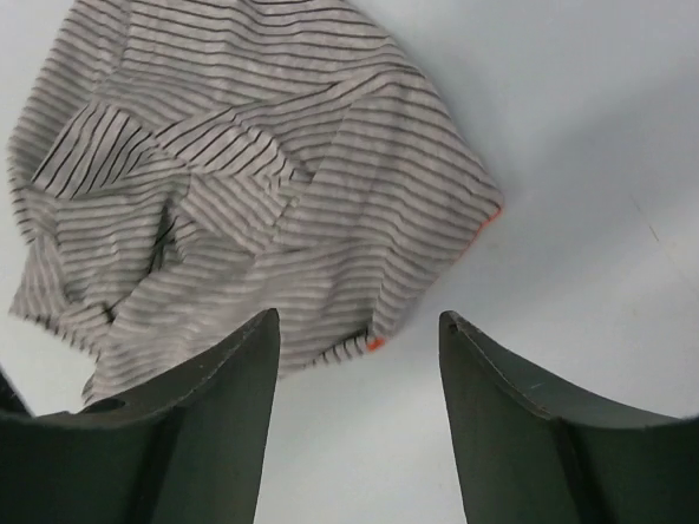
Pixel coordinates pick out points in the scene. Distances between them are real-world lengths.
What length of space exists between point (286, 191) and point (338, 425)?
5.55 inches

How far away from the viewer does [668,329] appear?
0.23 meters

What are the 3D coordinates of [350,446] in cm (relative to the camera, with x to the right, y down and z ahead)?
(0.0, 11.0, 27.7)

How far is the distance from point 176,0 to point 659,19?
9.65 inches

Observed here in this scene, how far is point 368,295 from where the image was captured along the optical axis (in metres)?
0.26

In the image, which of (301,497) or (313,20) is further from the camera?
(301,497)

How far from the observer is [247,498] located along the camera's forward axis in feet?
0.36

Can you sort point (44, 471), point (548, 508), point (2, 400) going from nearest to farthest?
point (44, 471)
point (548, 508)
point (2, 400)

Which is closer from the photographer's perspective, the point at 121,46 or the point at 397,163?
the point at 397,163

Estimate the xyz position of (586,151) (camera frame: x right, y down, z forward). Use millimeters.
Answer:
(117, -55, 225)

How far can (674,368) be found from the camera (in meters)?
0.23

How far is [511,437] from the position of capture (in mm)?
76

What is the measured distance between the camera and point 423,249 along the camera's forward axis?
0.816ft

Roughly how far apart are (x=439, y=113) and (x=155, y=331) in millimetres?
193

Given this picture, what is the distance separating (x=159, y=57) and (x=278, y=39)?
0.231 ft

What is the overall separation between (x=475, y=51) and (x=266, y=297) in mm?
168

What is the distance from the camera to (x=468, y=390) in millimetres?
108

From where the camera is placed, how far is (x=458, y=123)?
0.772 ft

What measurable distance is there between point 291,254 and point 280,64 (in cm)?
10.2

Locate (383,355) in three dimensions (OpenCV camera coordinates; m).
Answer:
(0.019, 0.053, 0.263)

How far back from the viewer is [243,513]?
0.10 metres

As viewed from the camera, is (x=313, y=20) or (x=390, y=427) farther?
(x=390, y=427)

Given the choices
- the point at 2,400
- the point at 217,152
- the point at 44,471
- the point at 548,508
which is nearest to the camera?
the point at 44,471
